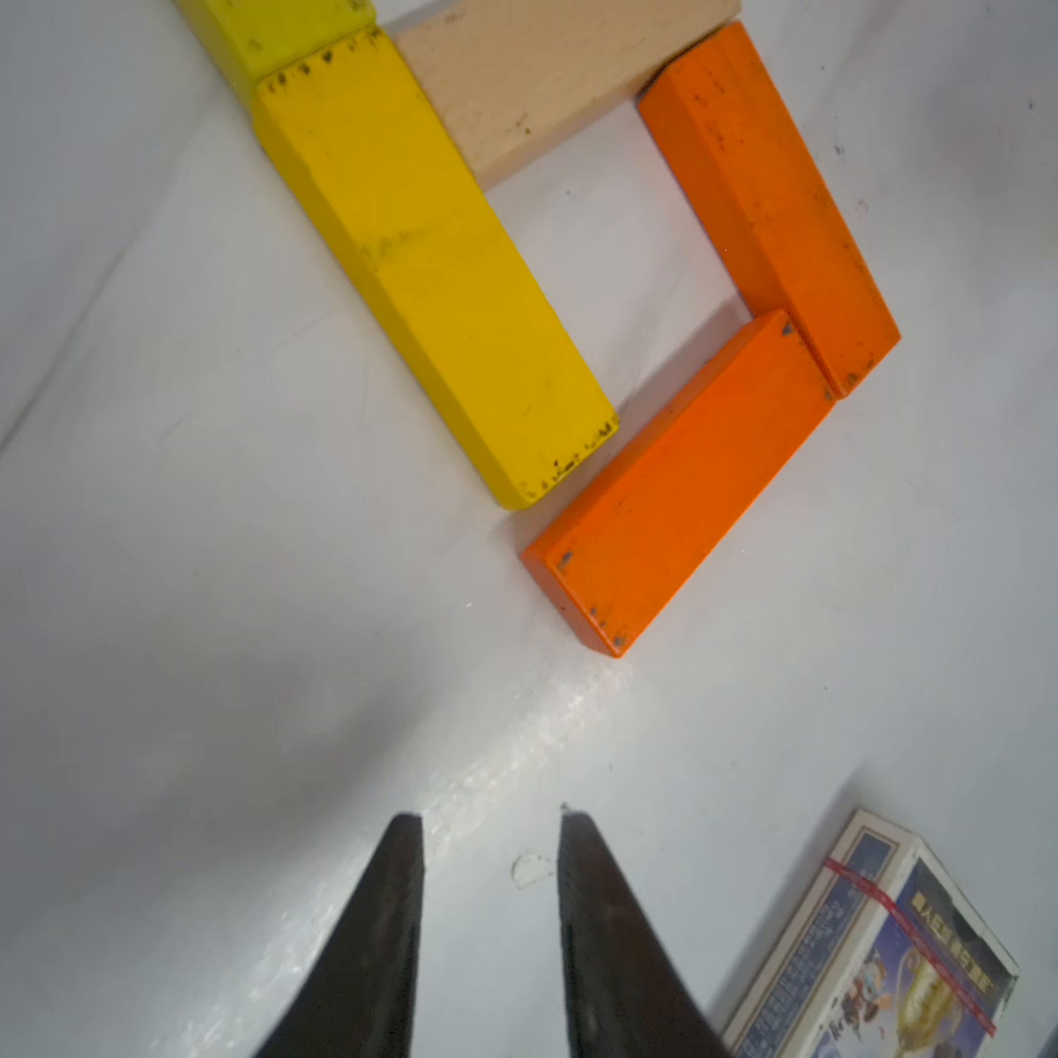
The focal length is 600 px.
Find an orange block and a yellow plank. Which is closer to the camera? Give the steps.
Orange block: pixel (715, 115), depth ≈ 14.1 cm
Yellow plank: pixel (356, 141), depth ≈ 11.2 cm
Depths: 11.2 < 14.1
Closer: yellow plank
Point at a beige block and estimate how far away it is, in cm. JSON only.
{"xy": [521, 68], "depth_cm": 12.5}
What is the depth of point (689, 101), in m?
0.139
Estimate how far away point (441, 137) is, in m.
0.117
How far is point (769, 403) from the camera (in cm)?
14.5
